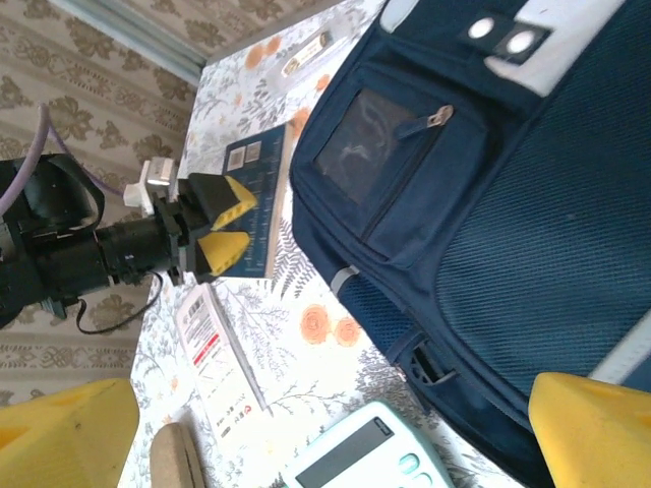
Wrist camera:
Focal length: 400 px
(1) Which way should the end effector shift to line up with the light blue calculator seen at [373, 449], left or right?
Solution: right
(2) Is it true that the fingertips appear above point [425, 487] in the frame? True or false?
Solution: true
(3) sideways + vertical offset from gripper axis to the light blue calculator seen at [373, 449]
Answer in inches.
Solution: right: 1.3 in, down: 7.3 in
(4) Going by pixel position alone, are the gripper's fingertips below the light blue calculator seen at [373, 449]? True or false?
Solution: false
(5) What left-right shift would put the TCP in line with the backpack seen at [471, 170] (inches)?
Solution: right: 3.3 in
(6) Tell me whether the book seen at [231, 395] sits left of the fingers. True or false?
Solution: true
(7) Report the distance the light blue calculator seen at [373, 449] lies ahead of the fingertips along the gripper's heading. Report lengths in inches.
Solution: approximately 5.0 in
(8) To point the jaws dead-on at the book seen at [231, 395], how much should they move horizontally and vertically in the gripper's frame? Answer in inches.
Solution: left: 4.3 in, down: 10.7 in
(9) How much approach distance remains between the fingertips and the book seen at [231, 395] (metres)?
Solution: approximately 0.262 m
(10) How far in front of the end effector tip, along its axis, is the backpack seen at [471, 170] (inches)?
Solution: approximately 6.2 in
